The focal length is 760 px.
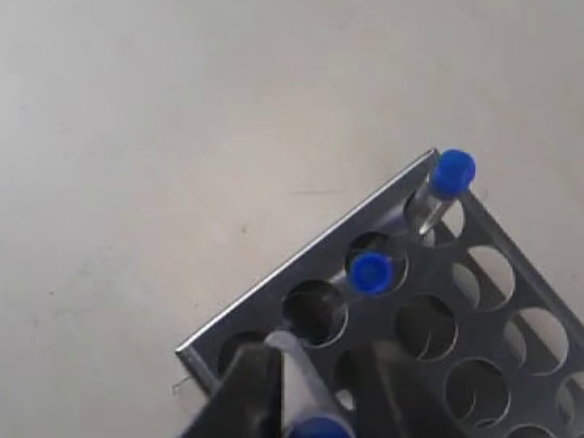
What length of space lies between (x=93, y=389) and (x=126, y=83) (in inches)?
5.14

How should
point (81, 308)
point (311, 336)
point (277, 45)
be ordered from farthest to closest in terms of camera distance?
point (277, 45)
point (81, 308)
point (311, 336)

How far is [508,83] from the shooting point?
353 mm

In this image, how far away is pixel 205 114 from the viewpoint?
1.111 feet

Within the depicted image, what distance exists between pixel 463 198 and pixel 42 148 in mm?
183

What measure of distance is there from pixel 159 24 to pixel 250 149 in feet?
0.24

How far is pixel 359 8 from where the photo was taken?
0.35 metres

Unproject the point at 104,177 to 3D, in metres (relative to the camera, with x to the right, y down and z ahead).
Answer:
(-0.080, -0.018, 0.330)

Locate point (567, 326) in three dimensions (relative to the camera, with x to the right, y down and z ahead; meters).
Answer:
(0.089, 0.035, 0.247)

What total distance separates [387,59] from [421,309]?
14.6 centimetres

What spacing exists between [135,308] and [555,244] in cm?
18.5

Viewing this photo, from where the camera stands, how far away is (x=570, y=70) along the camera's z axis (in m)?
0.36

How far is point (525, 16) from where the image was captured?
36.0 centimetres

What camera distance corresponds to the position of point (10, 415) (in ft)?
1.01

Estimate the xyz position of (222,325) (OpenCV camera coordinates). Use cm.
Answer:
(-2.1, 3.3, 23.8)

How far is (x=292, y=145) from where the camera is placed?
33.9 cm

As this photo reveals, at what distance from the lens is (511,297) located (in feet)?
0.81

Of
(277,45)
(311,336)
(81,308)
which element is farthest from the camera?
(277,45)

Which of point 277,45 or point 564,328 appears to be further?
point 277,45

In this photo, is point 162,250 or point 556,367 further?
point 162,250

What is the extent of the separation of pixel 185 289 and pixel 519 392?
14.3 centimetres

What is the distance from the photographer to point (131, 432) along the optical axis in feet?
1.02

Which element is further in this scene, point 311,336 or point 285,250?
point 285,250
